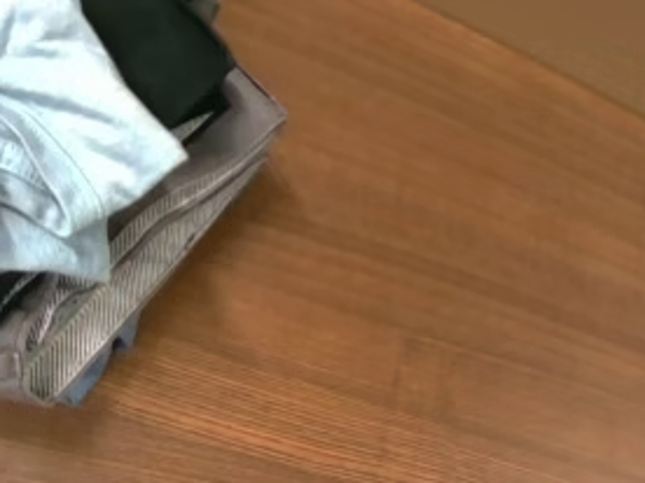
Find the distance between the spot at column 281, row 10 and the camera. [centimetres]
55.2
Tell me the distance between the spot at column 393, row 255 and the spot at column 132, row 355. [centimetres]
18.1
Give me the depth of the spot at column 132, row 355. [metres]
0.412
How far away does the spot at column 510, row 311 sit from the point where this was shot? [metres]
0.516
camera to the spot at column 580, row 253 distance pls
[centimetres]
56.3
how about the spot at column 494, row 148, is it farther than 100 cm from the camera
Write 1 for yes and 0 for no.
0
